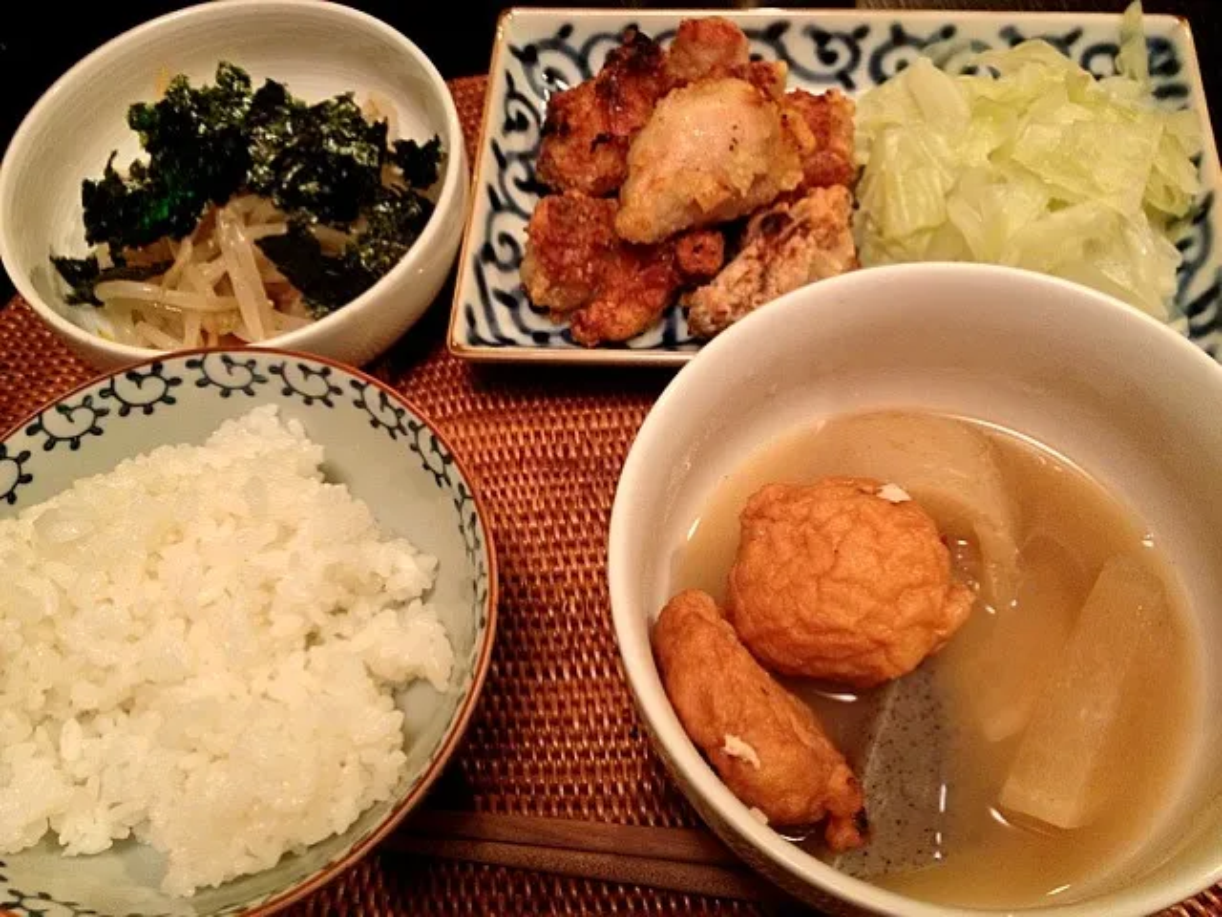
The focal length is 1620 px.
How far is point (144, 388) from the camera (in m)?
0.43
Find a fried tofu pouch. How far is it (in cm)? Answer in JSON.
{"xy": [753, 725], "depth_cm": 32.8}
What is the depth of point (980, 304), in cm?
36.4
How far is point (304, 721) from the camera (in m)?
0.38
